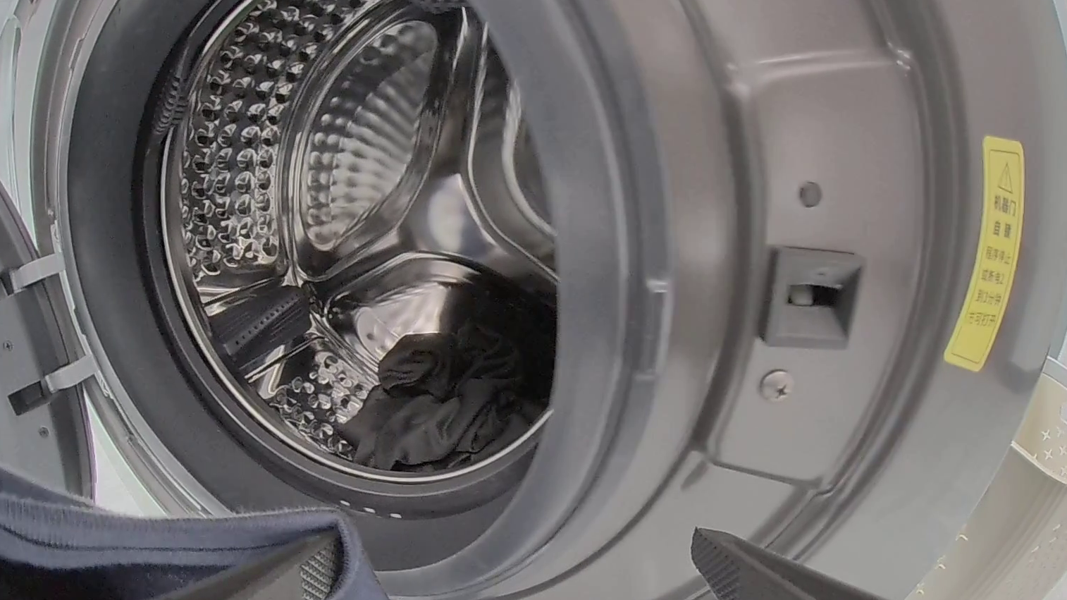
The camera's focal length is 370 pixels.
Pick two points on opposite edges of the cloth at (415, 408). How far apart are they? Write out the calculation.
True span ≈ 18.9 cm
Edges: (345, 438), (524, 363)
Apparent span = √((524 − 345)² + (438 − 363)²) = 194 px
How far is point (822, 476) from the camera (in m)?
0.076
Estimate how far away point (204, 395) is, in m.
0.219
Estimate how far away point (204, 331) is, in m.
0.234
